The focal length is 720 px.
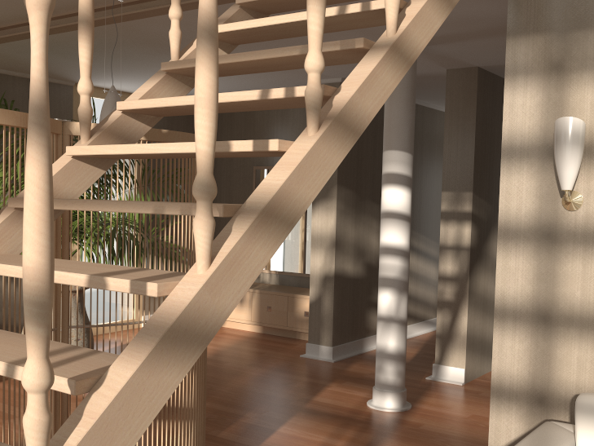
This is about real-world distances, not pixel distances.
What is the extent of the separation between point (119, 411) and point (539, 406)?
210cm

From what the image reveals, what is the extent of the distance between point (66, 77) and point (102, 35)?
1859 mm

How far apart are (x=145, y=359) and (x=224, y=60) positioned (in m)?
1.38

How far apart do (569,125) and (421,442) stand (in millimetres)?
2168

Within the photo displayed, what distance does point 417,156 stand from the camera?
7395mm

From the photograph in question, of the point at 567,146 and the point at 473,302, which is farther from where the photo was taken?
the point at 473,302

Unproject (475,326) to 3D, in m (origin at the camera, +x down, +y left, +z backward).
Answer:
(0.81, -1.39, -5.64)

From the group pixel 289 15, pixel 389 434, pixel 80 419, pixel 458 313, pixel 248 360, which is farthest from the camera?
pixel 248 360

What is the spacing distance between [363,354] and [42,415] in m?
5.43

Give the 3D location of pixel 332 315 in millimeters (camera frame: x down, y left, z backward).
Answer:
(791, -301, -6184)

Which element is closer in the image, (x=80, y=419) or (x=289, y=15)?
(x=80, y=419)

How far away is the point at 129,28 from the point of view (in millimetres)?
4506

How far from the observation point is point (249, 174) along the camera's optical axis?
805 centimetres

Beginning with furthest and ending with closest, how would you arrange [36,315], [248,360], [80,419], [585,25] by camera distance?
[248,360] → [585,25] → [80,419] → [36,315]

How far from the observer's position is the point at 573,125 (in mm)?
2724

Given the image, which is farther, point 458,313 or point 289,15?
point 458,313

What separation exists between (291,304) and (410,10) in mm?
4930

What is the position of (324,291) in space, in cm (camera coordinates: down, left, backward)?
(59, -24, -623)

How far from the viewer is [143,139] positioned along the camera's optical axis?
287 centimetres

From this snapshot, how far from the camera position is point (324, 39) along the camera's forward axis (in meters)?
4.66

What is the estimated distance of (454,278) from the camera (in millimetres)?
5549

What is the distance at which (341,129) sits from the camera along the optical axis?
1986mm

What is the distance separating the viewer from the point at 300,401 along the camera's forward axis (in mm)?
4902
